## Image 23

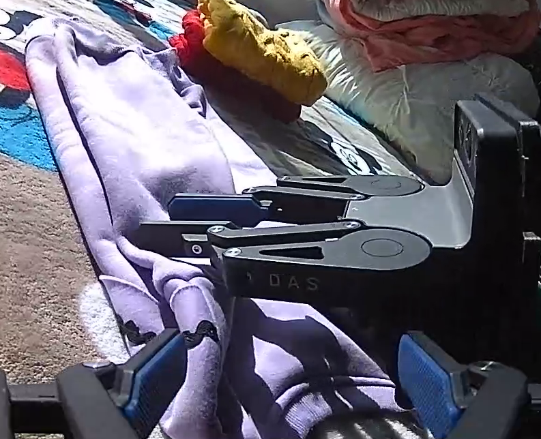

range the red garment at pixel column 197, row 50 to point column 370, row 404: 53.0 centimeters
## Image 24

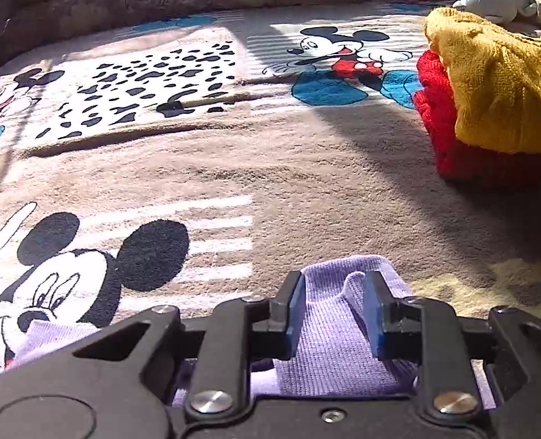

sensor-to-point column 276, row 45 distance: 63.6 centimeters
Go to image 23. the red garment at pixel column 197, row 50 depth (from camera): 66.2 centimeters
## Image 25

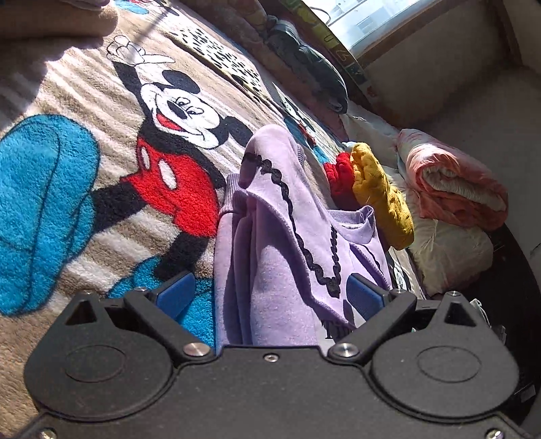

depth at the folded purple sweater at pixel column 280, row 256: 13.0 centimeters
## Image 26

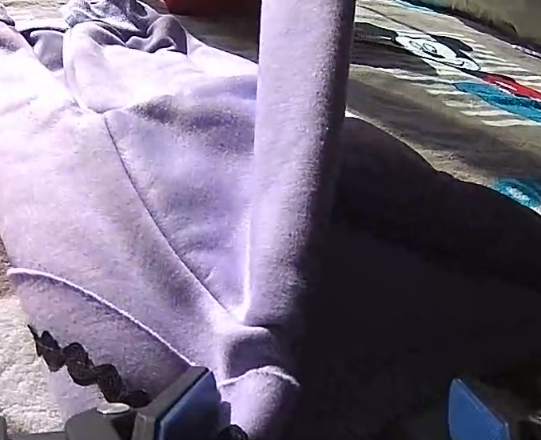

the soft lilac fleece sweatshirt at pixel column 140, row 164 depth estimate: 22.6 centimeters
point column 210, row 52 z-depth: 40.5 centimeters
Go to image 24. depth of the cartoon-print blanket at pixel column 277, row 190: 32.2 centimeters
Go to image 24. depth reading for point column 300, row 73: 50.4 centimeters
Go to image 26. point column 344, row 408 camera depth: 17.0 centimeters
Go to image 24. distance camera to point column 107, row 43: 79.5 centimeters
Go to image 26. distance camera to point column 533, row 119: 50.2 centimeters
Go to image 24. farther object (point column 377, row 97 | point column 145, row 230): point column 377, row 97
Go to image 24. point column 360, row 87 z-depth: 47.4 centimeters
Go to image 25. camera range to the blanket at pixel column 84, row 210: 10.9 centimeters
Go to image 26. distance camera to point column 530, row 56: 84.7 centimeters
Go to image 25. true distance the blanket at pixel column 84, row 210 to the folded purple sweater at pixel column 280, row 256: 11.0 centimeters
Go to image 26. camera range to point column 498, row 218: 23.3 centimeters
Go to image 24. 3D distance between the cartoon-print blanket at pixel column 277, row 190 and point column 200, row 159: 9.0 centimeters
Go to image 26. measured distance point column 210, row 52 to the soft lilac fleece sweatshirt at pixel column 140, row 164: 20.4 centimeters
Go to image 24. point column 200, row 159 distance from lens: 36.9 centimeters
